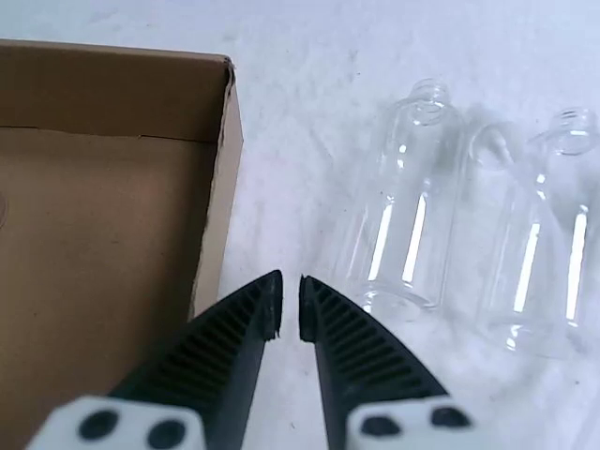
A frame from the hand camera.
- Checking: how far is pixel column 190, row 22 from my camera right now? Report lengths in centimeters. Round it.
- That's 25 cm.
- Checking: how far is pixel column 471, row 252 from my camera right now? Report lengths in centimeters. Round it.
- That's 20 cm.
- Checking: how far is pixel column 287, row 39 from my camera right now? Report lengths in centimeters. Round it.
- That's 25 cm.
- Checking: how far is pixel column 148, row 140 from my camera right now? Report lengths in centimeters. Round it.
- That's 21 cm.
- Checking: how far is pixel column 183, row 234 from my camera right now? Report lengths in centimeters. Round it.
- That's 19 cm.
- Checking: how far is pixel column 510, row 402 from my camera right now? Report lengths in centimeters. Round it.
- That's 17 cm.
